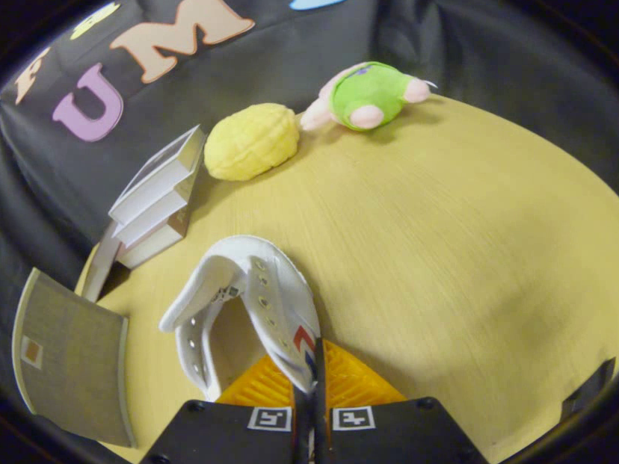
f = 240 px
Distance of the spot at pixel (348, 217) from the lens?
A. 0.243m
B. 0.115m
A. 0.243m
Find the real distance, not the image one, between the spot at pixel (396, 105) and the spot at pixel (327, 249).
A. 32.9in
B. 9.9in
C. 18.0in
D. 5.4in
B. 9.9in
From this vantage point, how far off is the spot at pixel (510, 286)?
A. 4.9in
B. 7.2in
A. 4.9in
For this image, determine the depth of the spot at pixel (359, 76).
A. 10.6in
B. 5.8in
A. 10.6in
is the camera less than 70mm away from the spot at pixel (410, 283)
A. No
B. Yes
A. No
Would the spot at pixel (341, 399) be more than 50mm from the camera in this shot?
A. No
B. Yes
B. Yes
